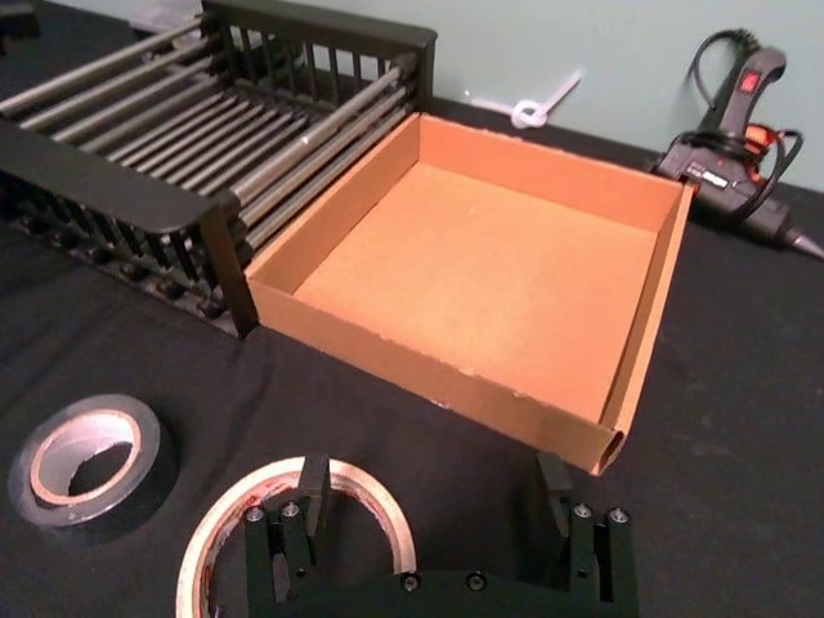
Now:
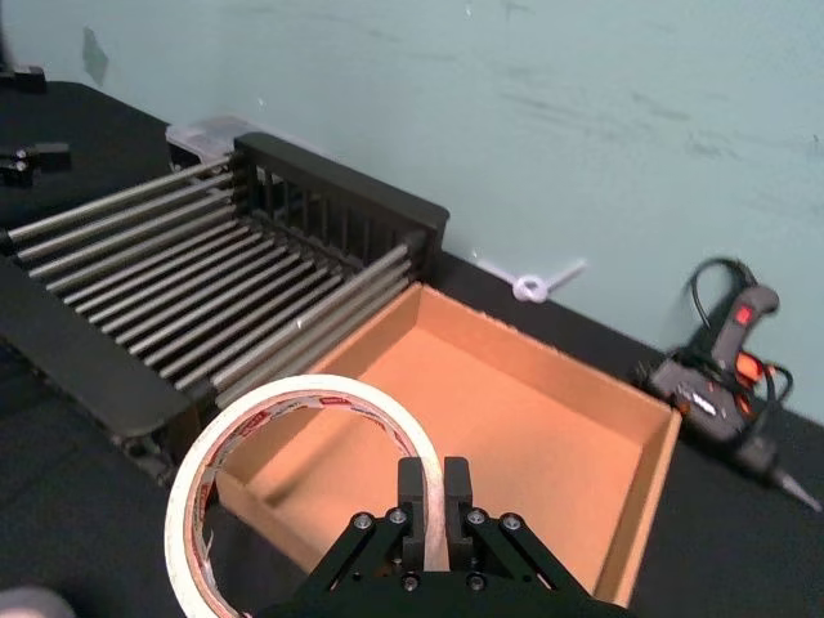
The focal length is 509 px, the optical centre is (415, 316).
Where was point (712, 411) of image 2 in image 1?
[722, 183]
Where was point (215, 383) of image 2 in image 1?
[236, 192]
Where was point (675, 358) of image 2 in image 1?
[683, 142]
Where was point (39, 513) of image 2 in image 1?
[97, 352]
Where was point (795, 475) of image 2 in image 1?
[807, 234]
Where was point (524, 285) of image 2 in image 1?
[522, 112]
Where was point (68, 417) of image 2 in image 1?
[101, 279]
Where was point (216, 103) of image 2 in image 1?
out of view
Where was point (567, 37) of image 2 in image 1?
out of view
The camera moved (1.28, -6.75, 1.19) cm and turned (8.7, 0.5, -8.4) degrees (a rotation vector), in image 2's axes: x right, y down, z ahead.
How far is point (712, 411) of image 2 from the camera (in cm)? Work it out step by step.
In image 1: (722, 183)
Lens distortion: small
With the camera's turn undone = (722, 183) rotated by (-8.7, -0.5, 8.4) degrees = (720, 307)
Shift in y = 307 - 411 = -104 px
Pixels from centre = 307 - 316 = -9 px
Depth = (focal length · move down - pixels from centre · move ahead) / shift = (509 · (-6.75) - (-9) · 1.19) / (-104) = (-3435.75 - (-10.71)) / (-104) = -3425.04 / (-104) = 32.9 cm
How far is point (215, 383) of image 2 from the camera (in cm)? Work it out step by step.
In image 1: (236, 192)
Lens distortion: small
With the camera's turn undone = (236, 192) rotated by (-8.7, -0.5, 8.4) degrees = (250, 247)
Shift in y = 247 - 383 = -136 px
Pixels from centre = 247 - 316 = -69 px
Depth = (focal length · move down - pixels from centre · move ahead) / shift = (509 · (-6.75) - (-69) · 1.19) / (-136) = (-3435.75 - (-82.11)) / (-136) = -3353.64 / (-136) = 24.7 cm
